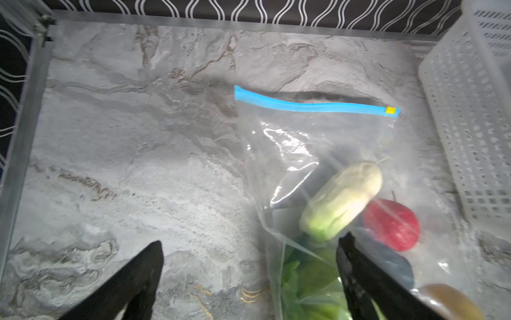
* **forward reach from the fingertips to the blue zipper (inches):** 7.0
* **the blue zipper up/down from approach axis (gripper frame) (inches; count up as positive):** 1.1
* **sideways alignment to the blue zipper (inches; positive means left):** -2.5
